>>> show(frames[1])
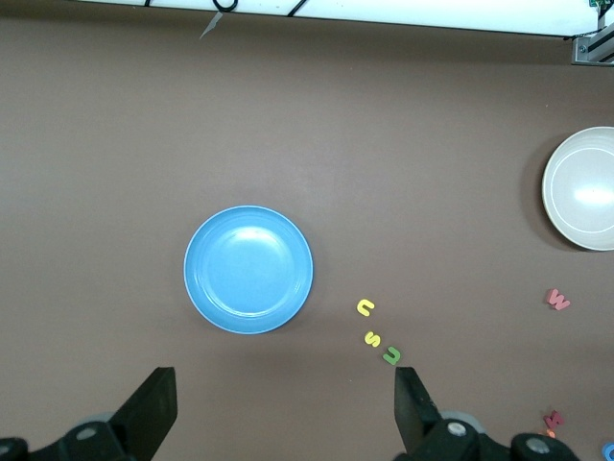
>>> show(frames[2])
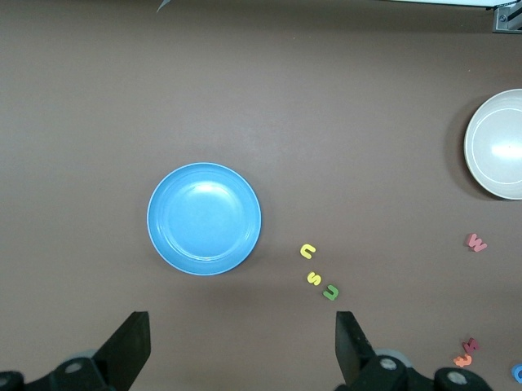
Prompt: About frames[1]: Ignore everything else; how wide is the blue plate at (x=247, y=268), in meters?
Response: 0.199

